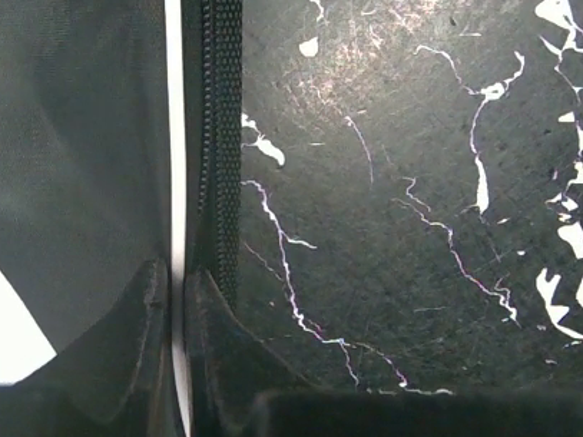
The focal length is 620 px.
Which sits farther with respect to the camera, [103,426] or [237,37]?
[237,37]

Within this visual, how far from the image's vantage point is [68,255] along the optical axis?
0.561ft

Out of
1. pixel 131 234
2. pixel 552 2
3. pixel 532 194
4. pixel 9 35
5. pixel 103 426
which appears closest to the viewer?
pixel 103 426

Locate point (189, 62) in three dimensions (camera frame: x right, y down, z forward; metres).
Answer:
(-0.025, -0.038, 0.149)

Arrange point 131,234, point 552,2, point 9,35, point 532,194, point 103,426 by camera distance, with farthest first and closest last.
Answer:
point 532,194 → point 552,2 → point 131,234 → point 9,35 → point 103,426

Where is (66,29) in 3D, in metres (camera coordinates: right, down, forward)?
(-0.056, -0.047, 0.148)

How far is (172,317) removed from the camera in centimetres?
11.5

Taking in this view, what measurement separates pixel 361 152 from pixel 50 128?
0.312 ft

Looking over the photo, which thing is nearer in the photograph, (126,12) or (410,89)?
(126,12)

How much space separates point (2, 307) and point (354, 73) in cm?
12.6

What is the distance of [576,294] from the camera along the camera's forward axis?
9.17 inches

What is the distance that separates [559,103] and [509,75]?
0.75 inches

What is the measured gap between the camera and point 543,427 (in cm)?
3.6

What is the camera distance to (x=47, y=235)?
0.549 feet

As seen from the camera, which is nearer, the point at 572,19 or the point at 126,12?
the point at 126,12

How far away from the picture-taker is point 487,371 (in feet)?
0.79

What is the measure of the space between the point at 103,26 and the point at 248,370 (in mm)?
102

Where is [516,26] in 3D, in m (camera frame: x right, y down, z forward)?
(0.064, -0.056, 0.192)

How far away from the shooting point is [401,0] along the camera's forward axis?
0.601ft

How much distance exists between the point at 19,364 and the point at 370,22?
148 millimetres

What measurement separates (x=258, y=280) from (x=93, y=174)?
0.239ft

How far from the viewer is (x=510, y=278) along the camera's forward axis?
0.743 feet

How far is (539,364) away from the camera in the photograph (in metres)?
0.24
